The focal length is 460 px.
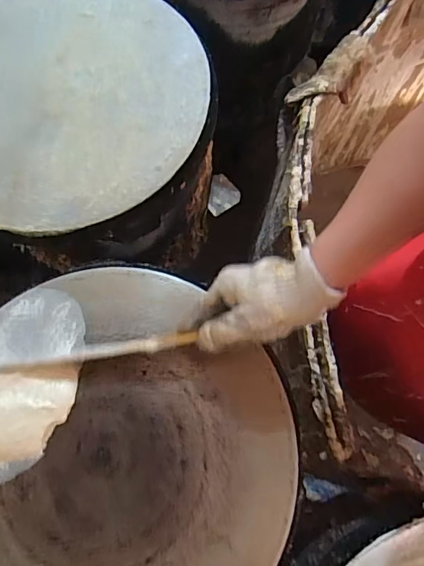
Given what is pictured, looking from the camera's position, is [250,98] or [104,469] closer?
[104,469]

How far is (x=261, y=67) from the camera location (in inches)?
35.89

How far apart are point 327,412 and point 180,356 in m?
0.213

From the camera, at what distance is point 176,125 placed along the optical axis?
1.875 feet

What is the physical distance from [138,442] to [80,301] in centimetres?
16.0

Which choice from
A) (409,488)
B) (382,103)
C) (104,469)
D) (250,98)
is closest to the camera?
(104,469)

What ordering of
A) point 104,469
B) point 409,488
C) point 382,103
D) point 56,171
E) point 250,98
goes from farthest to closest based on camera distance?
point 382,103 > point 250,98 > point 409,488 > point 56,171 > point 104,469

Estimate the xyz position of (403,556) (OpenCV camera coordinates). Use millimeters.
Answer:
(185, 256, 482)

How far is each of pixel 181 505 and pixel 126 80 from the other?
1.604 feet

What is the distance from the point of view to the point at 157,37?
1.980 feet

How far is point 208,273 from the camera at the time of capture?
142.1cm

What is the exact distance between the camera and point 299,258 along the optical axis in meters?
0.432

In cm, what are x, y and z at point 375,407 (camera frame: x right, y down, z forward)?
(26.1, 18.8, 76.6)

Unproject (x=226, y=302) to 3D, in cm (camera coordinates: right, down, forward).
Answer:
(1.5, 1.3, 45.2)

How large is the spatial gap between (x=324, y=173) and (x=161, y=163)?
106.4cm

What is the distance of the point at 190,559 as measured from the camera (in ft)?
1.563

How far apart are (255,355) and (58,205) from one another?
29.0cm

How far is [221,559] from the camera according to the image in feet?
1.570

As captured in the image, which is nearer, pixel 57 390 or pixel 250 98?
pixel 57 390

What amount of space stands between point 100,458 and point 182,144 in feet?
1.193

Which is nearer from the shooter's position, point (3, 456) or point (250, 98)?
point (3, 456)

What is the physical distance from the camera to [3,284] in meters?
1.409

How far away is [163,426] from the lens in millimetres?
495
